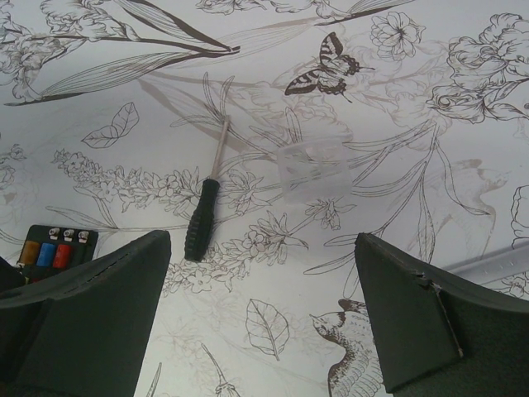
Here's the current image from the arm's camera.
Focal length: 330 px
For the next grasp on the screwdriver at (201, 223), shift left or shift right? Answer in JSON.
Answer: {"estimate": "left"}
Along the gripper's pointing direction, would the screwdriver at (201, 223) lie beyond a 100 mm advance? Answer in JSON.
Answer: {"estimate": false}
